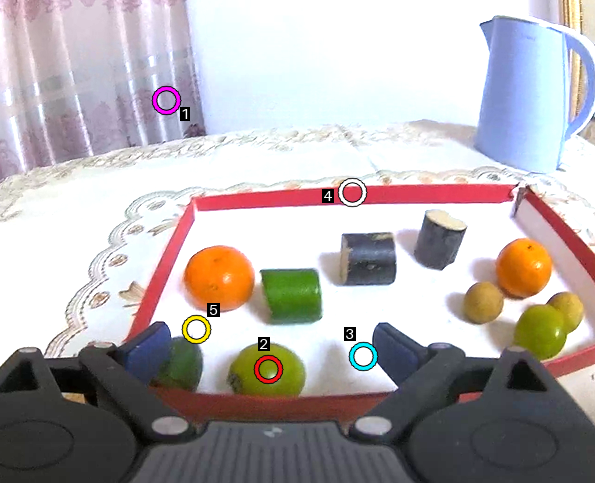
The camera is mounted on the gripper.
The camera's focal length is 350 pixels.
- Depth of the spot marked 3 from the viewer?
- 18.4 cm
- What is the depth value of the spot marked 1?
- 111.0 cm
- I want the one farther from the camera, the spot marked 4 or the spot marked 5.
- the spot marked 4
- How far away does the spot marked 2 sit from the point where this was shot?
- 14.5 cm
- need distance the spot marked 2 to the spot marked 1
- 120.7 cm
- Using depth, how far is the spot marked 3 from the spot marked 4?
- 15.0 cm
